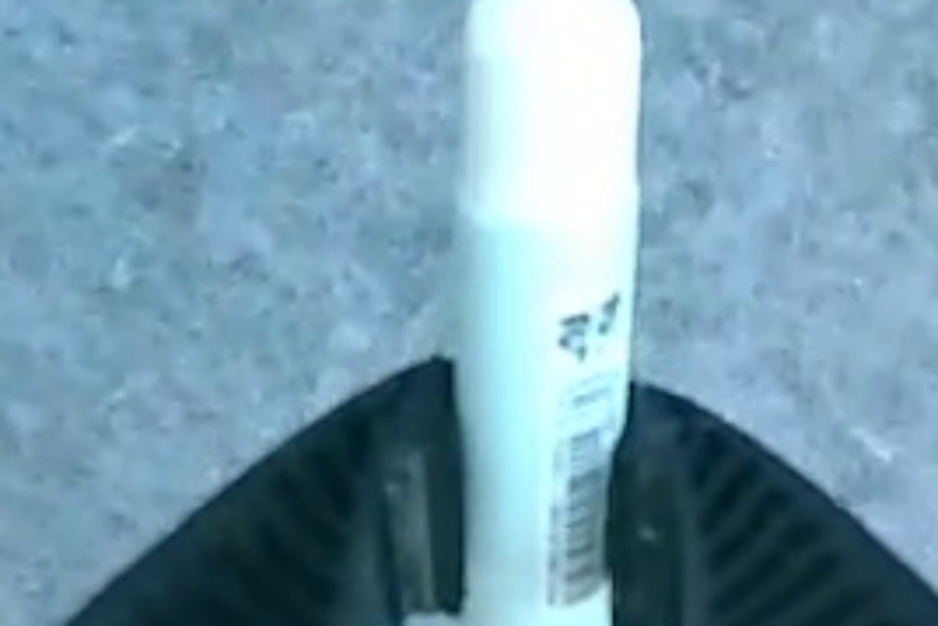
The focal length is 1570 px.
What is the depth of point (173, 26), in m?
0.197
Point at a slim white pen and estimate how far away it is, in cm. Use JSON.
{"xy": [551, 152], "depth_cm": 10.4}
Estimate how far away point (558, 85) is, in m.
0.102
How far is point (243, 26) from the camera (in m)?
0.197
